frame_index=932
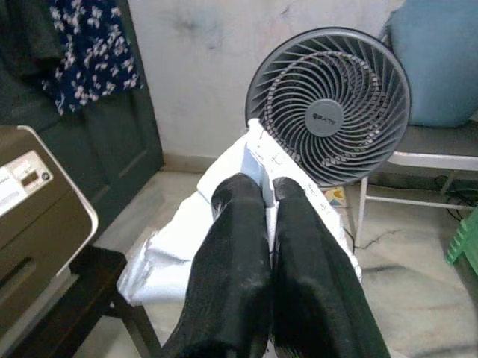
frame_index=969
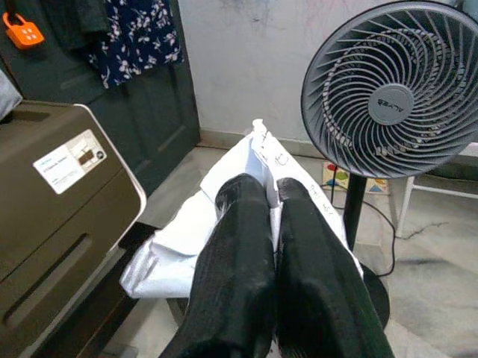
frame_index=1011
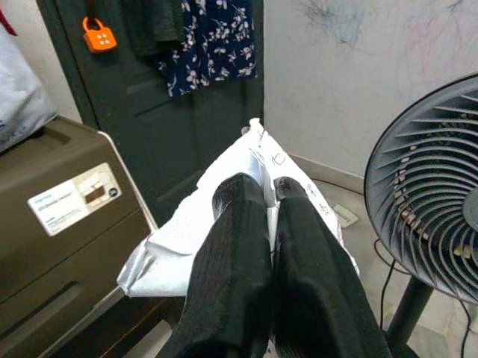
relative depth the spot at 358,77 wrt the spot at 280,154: 37.8 inches.
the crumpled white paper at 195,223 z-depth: 4.2 inches.
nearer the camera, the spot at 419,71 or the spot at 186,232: The spot at 186,232.
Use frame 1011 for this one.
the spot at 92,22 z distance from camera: 28.4 inches.
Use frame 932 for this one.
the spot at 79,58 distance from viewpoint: 37.8 inches.
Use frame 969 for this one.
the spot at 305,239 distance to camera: 2.6 inches.
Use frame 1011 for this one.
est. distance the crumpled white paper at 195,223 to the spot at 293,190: 1.5 inches.
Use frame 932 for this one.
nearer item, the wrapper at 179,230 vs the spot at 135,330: The wrapper at 179,230.
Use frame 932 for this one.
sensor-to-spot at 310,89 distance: 18.2 inches.
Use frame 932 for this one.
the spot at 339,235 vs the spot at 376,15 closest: The spot at 339,235.
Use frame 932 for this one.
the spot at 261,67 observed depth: 18.2 inches.
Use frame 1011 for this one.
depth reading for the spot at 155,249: 3.9 inches.
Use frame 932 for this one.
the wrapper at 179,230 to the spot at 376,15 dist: 46.9 inches.
